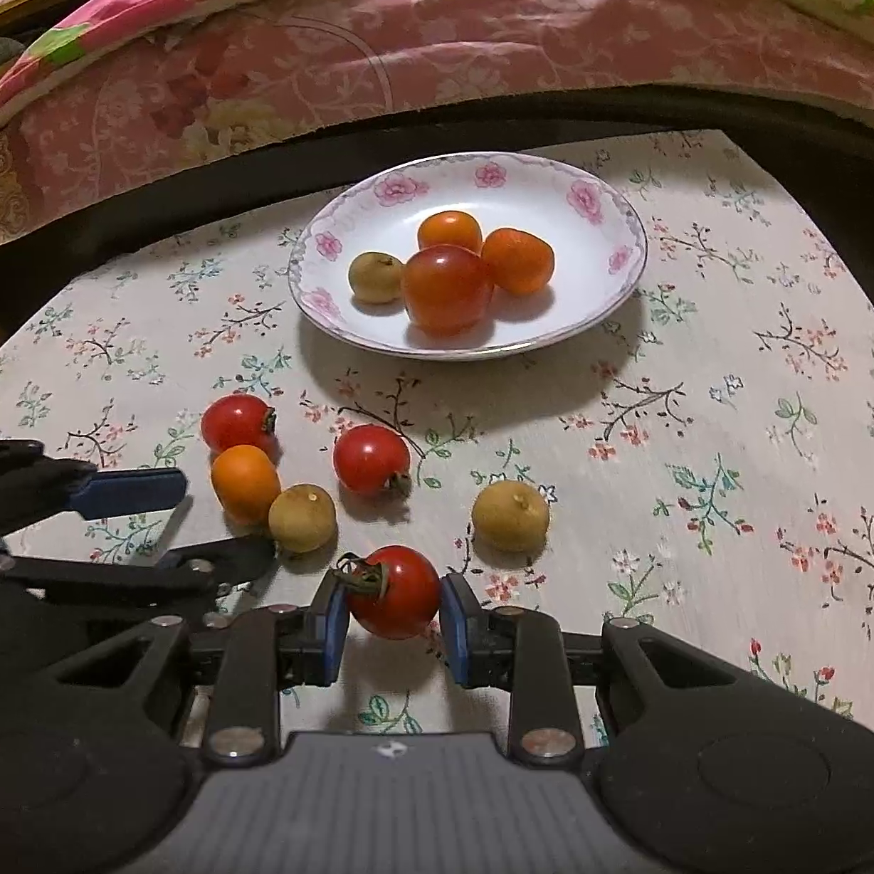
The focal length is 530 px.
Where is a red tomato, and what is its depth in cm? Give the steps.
Position in the image: (394, 592)
Opposite edges: (383, 548), (402, 639)
Span in pixels = sqrt((402 - 383)^2 + (639 - 548)^2) = 93 px
Physical span: about 2.5 cm
Depth = focal length * physical span / span in pixels = 530 * 2.5 / 93 = 14.2 cm
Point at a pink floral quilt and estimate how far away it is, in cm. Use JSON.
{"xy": [316, 60], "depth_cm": 27.5}
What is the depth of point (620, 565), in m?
0.176
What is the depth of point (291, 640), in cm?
9.6
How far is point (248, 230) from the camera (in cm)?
35.2
